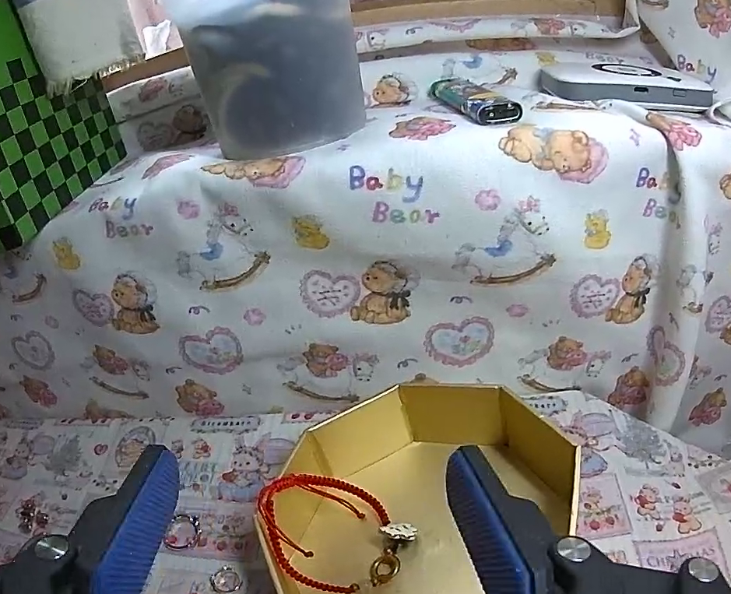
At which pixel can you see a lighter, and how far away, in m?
(478, 103), 0.203 m

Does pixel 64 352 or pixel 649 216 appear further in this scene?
pixel 64 352

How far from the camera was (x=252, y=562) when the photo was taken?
0.613 feet

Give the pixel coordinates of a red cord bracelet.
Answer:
[307, 527]

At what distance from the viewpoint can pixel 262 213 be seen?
0.20m

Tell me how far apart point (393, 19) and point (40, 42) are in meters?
0.22

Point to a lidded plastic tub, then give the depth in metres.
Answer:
(272,52), 0.183 metres

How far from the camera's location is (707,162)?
173 mm

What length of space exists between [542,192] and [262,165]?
0.12 metres

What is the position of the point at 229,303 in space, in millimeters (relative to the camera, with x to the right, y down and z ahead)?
(-68, 3, 233)

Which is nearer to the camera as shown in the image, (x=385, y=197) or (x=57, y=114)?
(x=385, y=197)

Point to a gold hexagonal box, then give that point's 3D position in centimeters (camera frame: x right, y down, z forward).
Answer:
(540,449), at (7.5, 6.2, 18.4)

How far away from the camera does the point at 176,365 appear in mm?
253

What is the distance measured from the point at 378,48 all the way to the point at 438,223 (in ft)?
0.46

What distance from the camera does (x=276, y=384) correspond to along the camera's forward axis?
261 millimetres

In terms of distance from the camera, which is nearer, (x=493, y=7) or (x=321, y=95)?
(x=321, y=95)

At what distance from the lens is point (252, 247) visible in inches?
8.56

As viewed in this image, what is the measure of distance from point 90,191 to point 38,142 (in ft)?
0.14

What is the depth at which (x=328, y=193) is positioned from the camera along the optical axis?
0.642ft

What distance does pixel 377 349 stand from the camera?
246mm

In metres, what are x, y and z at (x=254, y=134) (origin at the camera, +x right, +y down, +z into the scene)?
(-0.049, -0.075, 0.205)
